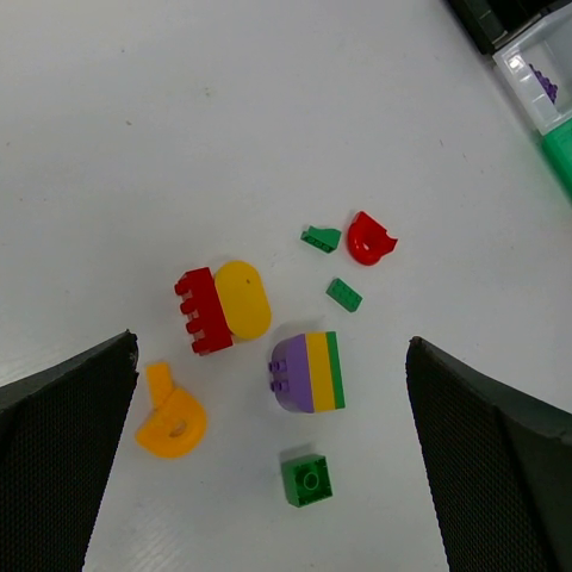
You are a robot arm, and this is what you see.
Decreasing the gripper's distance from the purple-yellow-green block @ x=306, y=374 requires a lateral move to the right.
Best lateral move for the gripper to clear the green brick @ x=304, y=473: left.
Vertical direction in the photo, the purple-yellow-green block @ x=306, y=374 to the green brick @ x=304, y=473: down.
